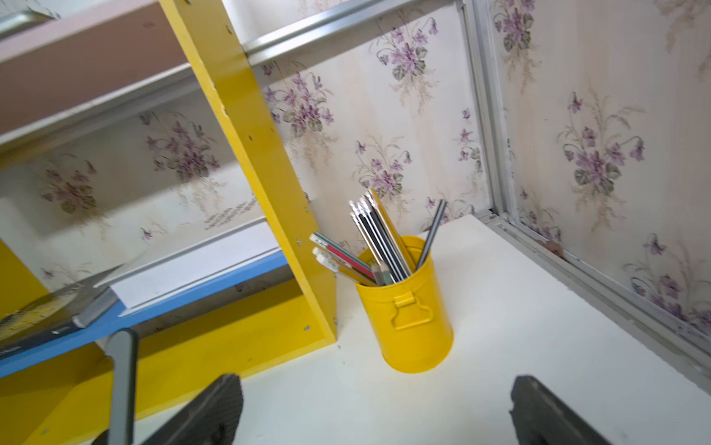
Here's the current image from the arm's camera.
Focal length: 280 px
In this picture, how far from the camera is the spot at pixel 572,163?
39.4 cm

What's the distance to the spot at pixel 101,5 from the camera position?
26.1 cm

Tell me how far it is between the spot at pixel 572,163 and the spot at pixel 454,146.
22.1 cm

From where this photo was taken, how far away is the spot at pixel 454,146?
57.5 cm

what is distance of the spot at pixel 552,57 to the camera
37.7 cm

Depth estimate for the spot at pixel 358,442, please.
26.9 cm

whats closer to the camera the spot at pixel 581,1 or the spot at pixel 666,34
the spot at pixel 666,34

